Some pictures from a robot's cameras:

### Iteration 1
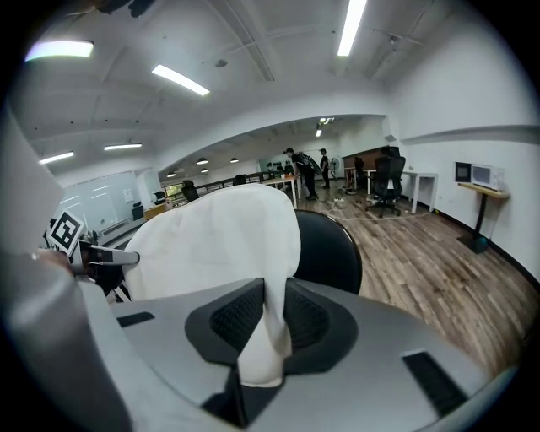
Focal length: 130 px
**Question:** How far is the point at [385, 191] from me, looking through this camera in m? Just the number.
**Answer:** 1.36

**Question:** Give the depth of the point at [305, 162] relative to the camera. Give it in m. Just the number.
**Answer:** 2.47

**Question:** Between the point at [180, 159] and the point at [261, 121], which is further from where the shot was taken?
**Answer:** point at [180, 159]


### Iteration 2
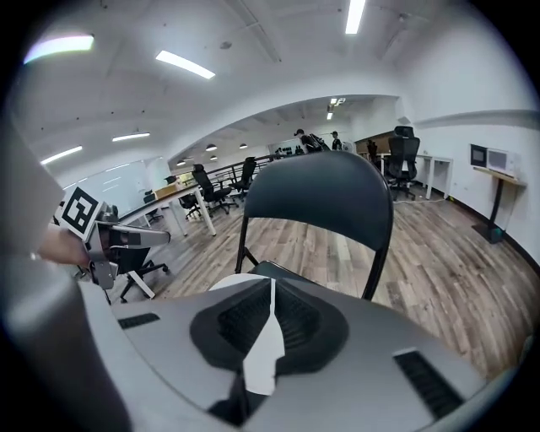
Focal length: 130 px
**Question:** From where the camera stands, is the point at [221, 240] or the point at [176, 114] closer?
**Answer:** point at [221, 240]

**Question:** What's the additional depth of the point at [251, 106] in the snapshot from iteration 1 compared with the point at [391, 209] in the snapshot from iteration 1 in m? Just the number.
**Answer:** 0.36

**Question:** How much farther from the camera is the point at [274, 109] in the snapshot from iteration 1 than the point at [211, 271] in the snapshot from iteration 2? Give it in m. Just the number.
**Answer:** 0.98

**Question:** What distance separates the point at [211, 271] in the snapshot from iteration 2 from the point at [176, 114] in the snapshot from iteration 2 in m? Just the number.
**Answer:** 3.97

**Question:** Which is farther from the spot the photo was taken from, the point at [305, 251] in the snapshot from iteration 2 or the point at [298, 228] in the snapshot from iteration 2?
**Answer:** point at [298, 228] in the snapshot from iteration 2

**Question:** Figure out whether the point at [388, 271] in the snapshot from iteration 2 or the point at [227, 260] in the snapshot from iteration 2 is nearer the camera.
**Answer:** point at [388, 271] in the snapshot from iteration 2

